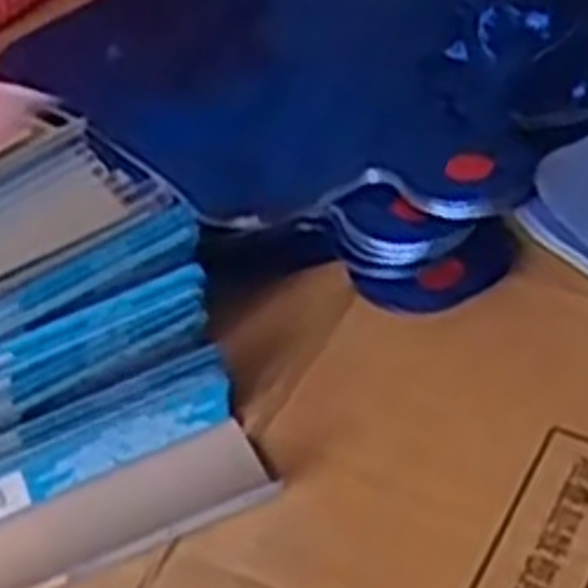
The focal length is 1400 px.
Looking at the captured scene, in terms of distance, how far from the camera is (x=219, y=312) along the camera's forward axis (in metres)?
0.452

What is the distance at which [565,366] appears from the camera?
0.417 metres

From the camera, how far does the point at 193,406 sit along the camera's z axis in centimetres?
38.9

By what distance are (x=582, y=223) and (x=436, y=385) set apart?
7.5 cm

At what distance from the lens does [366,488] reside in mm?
390

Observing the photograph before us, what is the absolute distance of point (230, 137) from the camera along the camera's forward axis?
1.702ft

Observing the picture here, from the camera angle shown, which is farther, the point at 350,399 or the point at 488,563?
the point at 350,399

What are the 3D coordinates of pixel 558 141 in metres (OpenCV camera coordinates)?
(0.091, -0.052, 0.481)

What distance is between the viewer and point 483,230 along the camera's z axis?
44.4 cm

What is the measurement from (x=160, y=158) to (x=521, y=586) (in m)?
0.208

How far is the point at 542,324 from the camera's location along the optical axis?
433 mm

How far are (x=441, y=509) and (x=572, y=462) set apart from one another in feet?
0.129

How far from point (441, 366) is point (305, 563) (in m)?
0.078

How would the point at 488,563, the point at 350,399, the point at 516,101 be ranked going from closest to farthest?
the point at 488,563
the point at 350,399
the point at 516,101

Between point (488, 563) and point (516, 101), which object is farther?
point (516, 101)

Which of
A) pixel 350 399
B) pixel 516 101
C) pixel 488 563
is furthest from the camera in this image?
pixel 516 101

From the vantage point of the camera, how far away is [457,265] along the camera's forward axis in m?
0.441

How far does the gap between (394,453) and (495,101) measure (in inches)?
6.02

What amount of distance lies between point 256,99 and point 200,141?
0.039 m

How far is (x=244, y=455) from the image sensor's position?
0.395m

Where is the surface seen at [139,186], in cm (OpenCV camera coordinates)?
(-5.3, -3.7, 48.2)

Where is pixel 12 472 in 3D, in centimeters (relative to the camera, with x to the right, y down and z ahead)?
(-7.5, 4.7, 37.5)
